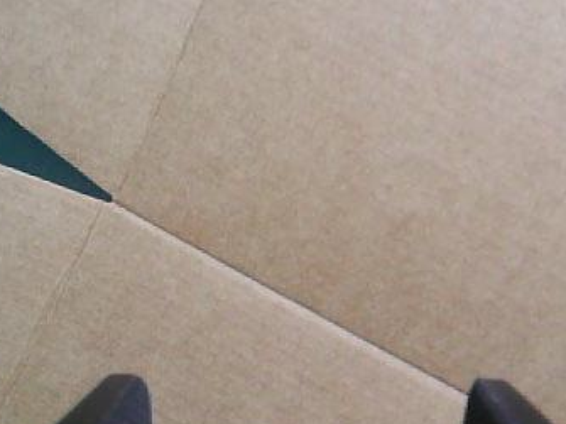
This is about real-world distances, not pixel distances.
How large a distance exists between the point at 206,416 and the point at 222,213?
7.0cm

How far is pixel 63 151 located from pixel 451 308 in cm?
13.8

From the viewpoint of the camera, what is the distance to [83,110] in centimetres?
28.1

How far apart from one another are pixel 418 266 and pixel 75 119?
125 millimetres

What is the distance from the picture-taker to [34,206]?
0.28 m

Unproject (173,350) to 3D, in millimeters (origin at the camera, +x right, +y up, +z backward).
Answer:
(-38, -48, -287)

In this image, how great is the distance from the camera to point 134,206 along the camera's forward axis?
276mm

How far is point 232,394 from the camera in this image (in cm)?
28.5

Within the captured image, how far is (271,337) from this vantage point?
0.29 meters

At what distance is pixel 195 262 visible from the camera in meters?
0.28

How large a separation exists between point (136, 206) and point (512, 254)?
12.5 cm

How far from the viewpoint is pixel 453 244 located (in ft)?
0.90

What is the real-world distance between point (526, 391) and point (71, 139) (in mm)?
169

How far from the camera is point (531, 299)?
0.892 ft

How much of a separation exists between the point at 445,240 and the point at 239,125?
0.259 feet

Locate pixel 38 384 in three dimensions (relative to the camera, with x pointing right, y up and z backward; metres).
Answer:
(-0.082, -0.058, -0.281)

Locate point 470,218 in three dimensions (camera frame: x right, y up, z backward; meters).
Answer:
(0.062, -0.002, -0.274)

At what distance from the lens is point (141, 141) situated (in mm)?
282
